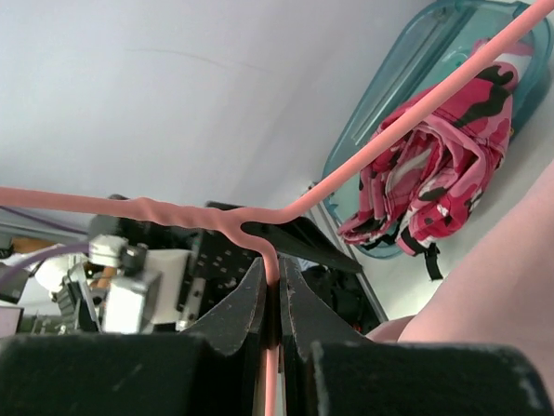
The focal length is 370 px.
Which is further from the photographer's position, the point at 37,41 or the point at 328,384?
the point at 37,41

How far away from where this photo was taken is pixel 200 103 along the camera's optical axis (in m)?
0.626

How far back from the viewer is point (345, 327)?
0.078 meters

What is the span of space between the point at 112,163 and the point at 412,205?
0.522 m

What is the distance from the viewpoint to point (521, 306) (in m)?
0.167

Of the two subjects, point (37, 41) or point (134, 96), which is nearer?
point (37, 41)

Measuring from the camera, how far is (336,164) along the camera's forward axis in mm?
663

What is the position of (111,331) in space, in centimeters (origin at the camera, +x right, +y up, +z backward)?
(-11.3, -8.4, -24.8)

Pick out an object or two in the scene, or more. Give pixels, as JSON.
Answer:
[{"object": "trousers", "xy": [535, 275]}]

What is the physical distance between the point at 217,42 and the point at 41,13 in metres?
0.233

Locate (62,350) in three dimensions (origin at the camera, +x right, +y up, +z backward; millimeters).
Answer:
(-19, -13, -33)

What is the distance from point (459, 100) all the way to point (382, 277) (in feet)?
1.082

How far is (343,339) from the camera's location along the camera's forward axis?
0.239 feet

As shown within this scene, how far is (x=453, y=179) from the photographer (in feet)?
1.233

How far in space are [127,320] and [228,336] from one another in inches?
8.02

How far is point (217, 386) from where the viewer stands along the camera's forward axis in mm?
37

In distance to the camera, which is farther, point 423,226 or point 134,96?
point 134,96

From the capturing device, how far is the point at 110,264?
250 millimetres
